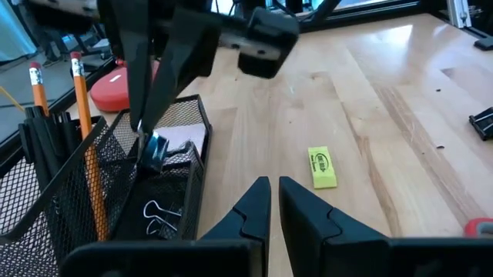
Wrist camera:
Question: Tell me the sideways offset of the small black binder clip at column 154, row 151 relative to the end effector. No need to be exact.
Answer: Left by 7 centimeters

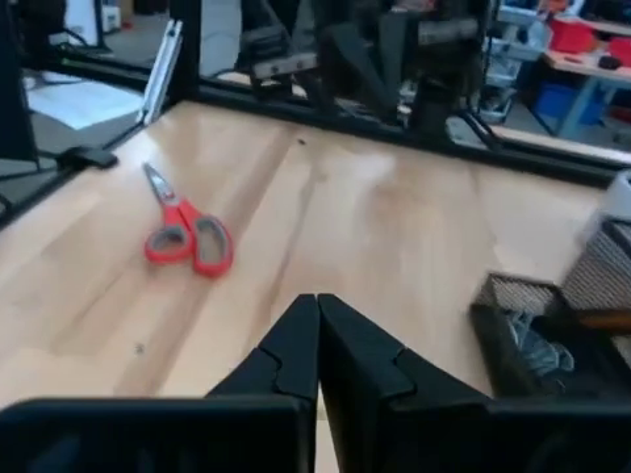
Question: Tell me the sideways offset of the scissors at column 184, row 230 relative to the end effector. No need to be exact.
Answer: Left by 9 centimeters

